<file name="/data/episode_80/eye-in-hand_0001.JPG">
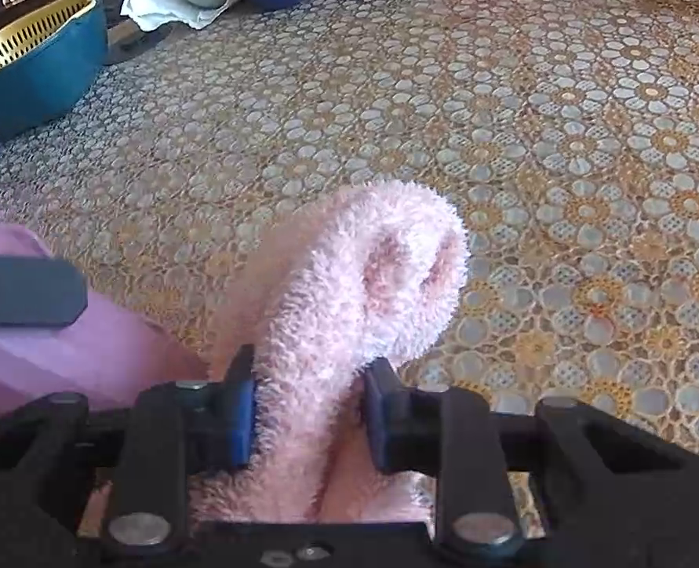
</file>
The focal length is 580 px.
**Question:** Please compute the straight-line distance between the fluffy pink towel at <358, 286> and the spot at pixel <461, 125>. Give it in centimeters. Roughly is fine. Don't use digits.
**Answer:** twenty-one centimetres

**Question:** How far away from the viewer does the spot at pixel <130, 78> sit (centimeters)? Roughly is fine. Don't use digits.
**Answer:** forty-eight centimetres

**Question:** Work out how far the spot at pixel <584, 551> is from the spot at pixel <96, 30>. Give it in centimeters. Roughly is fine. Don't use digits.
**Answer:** fifty-five centimetres

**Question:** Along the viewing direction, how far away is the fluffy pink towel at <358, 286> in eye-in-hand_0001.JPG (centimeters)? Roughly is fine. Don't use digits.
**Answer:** twelve centimetres

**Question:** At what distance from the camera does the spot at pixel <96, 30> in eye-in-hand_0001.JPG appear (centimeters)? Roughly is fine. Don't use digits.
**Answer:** forty-seven centimetres

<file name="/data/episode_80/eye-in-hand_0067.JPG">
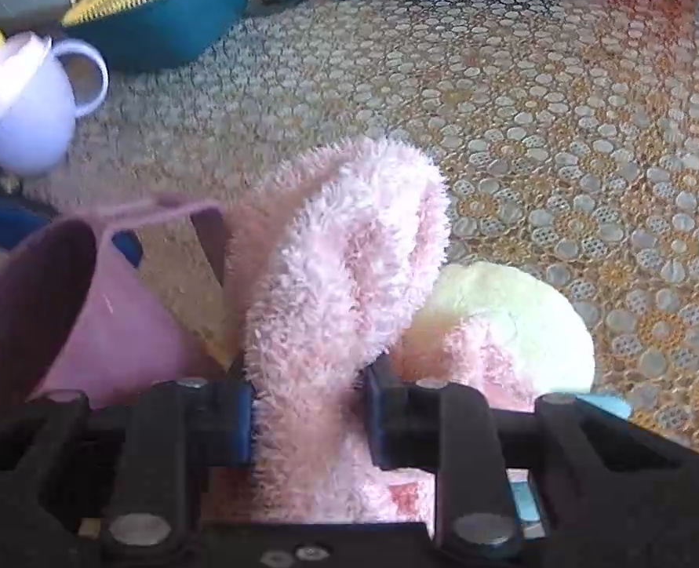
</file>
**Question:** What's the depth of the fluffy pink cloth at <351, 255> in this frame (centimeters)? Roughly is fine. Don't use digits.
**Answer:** thirteen centimetres

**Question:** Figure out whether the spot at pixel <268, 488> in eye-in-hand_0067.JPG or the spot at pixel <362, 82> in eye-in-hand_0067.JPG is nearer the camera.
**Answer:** the spot at pixel <268, 488> in eye-in-hand_0067.JPG

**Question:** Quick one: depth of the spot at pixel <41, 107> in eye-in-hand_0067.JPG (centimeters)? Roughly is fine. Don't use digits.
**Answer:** thirty-eight centimetres

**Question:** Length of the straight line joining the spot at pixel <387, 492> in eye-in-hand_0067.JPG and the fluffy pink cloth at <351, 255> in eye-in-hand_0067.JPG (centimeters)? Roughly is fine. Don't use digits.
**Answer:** five centimetres

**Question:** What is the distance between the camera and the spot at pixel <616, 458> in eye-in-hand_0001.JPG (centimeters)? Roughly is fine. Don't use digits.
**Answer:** eight centimetres

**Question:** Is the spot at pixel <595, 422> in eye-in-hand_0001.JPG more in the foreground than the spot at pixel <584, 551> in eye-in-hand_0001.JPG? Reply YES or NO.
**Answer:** NO

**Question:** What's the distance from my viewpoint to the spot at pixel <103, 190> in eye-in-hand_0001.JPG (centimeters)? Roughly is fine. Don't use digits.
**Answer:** thirty-six centimetres

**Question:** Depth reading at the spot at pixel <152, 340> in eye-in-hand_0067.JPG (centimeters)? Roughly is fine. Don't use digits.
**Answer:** thirteen centimetres

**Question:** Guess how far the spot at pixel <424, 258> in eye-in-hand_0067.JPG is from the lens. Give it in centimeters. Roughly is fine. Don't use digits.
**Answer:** thirteen centimetres

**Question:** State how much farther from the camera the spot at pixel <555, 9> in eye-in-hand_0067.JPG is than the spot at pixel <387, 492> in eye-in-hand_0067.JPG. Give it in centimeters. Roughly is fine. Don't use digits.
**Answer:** twenty-eight centimetres

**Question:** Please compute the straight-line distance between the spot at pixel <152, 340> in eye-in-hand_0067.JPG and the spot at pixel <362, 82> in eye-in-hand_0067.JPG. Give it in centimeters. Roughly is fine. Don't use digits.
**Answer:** twenty-nine centimetres

